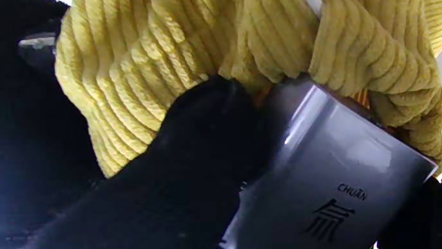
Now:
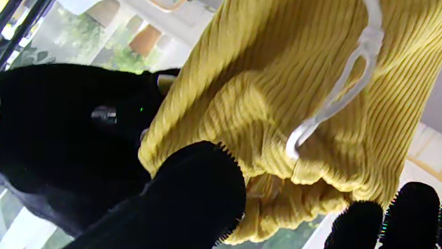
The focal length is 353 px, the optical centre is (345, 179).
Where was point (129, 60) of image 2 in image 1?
hidden
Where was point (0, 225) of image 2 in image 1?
out of view
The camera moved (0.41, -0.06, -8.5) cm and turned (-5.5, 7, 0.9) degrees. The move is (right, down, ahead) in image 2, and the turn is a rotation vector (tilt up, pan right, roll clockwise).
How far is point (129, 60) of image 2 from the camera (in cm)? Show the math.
Match in image 1: hidden, so can't triangulate
Estimated depth ≈ 79.9 cm
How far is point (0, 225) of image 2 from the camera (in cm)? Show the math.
Match in image 1: out of view, so can't triangulate
Estimated depth ≈ 74.0 cm
